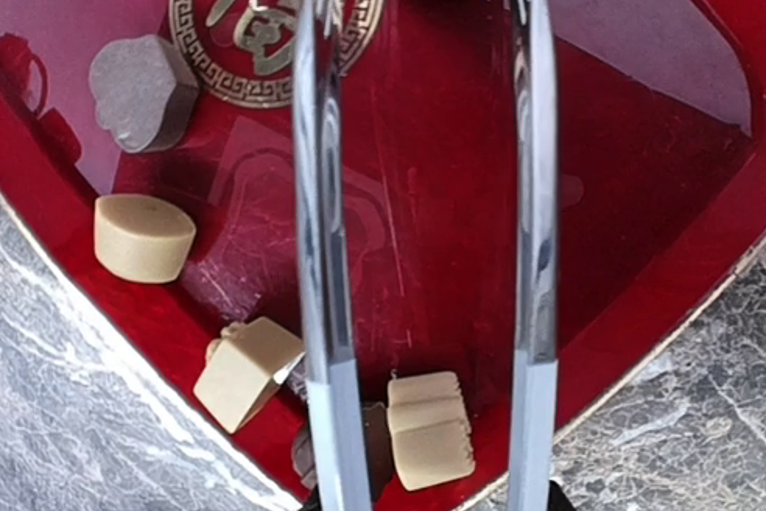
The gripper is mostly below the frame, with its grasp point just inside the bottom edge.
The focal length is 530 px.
the chocolate depth (from camera) - 10.7 cm
the chocolate left or right of hand - left
TCP vertical move in camera frame for the chocolate - up
